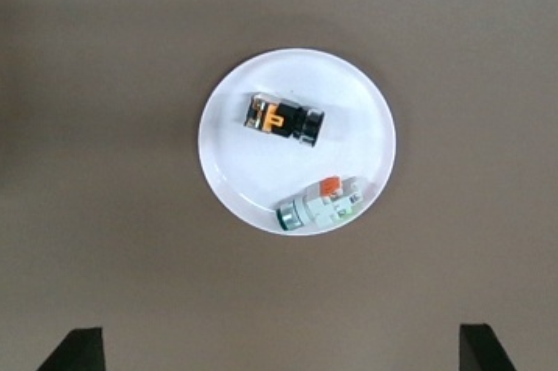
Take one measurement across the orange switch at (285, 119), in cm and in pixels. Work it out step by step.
Physical span ≈ 6.5 cm
Edge pixels: (247, 109), (318, 128)
Span in the image = sqrt((318 - 247)^2 + (128 - 109)^2) = 73 px
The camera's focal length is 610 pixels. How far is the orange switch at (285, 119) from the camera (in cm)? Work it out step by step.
Distance = focal length * physical span / span in the image = 610 * 6.5 / 73 = 54.3 cm
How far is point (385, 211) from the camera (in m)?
0.599
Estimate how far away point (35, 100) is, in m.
0.566
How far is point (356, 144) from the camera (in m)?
0.572
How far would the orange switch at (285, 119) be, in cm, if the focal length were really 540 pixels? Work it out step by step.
Distance = focal length * physical span / span in the image = 540 * 6.5 / 73 = 48.1 cm
